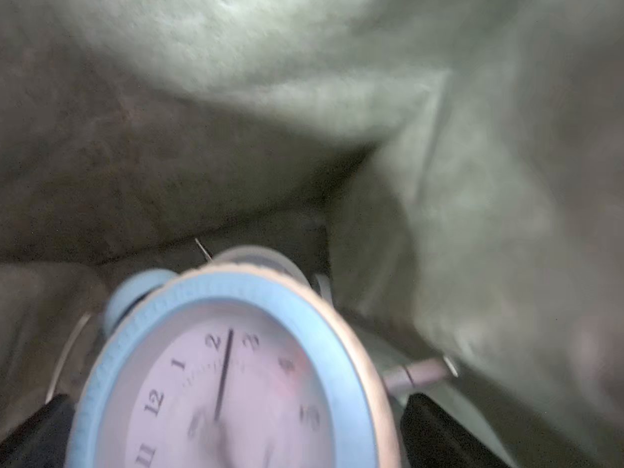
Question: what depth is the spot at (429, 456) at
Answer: It's 9.4 centimeters away.

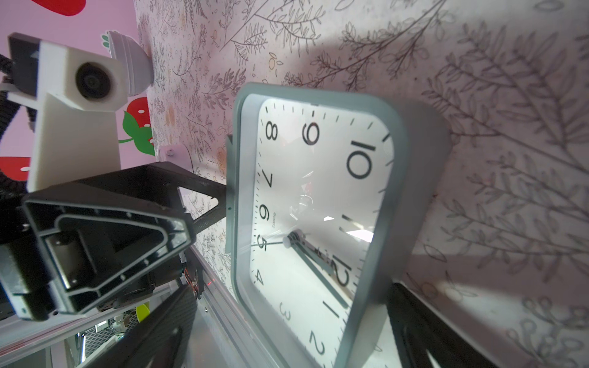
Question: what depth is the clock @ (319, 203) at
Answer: It's 11.0 centimeters away.

